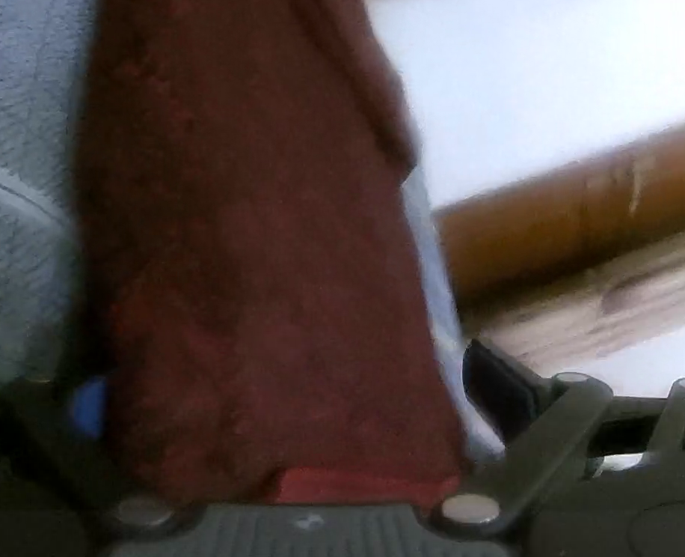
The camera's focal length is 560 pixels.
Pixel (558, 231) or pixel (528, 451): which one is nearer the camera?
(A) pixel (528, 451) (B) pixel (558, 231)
(A) pixel (528, 451)
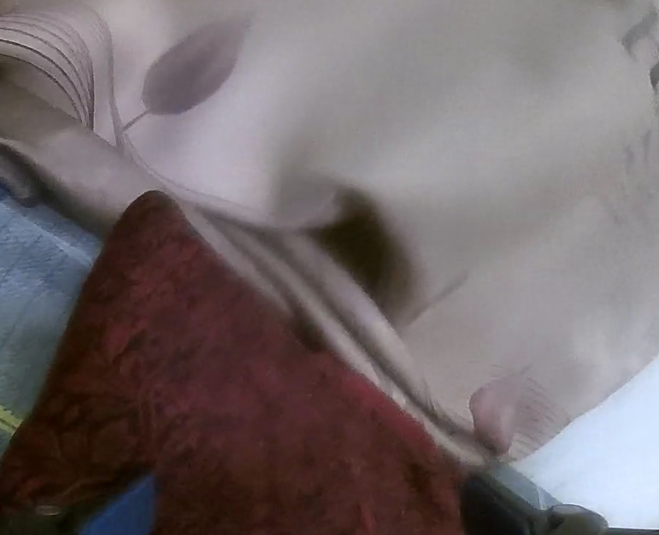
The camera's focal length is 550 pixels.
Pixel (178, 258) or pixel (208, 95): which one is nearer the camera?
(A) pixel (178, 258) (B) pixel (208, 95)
(A) pixel (178, 258)
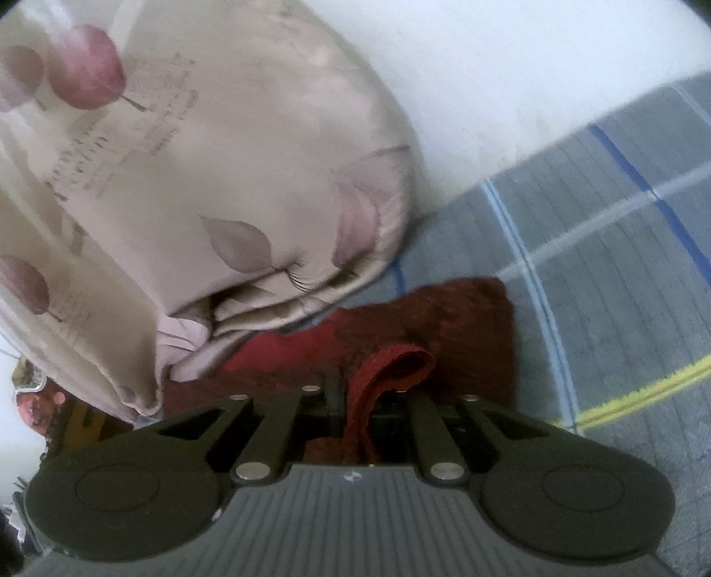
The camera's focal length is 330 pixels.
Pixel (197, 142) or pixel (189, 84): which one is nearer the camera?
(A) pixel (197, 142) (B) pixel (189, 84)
(B) pixel (189, 84)
